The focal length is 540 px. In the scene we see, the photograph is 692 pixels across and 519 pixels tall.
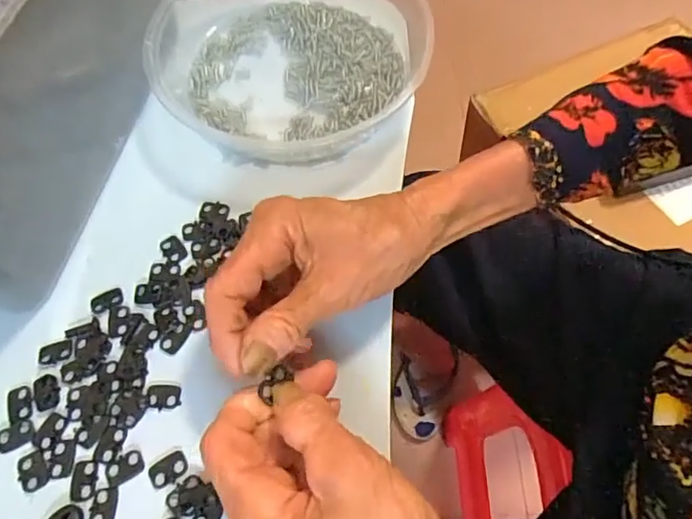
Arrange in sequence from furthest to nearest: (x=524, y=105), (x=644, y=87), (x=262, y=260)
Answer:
(x=524, y=105), (x=644, y=87), (x=262, y=260)

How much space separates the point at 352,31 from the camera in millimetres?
392

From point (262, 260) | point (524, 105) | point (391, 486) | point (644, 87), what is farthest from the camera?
point (524, 105)

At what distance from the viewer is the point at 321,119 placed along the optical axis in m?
0.366

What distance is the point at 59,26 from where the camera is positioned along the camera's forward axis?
36.2cm

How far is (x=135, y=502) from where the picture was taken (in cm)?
27.6

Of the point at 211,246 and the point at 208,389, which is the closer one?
the point at 208,389

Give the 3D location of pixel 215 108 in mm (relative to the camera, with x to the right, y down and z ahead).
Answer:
(-90, -105, 373)

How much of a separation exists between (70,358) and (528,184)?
27.0 centimetres

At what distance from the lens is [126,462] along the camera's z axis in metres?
0.285

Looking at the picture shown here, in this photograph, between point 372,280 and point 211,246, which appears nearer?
point 372,280

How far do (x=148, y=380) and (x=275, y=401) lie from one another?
0.306 ft

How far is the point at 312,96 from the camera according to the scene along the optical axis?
375 mm

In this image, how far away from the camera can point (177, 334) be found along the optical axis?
313 millimetres

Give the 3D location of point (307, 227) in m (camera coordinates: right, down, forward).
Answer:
(-0.018, -0.016, 0.257)

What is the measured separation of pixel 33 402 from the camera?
301 millimetres

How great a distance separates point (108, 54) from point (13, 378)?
0.217 metres

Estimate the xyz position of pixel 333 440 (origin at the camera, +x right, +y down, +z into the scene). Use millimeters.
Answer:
(-5, 71, 222)

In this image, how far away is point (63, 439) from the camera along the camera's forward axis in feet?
0.958

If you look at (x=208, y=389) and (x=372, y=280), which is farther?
(x=208, y=389)

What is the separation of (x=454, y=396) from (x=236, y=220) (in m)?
0.696

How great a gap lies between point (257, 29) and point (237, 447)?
1.010 feet

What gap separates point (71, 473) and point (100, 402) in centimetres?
3.5
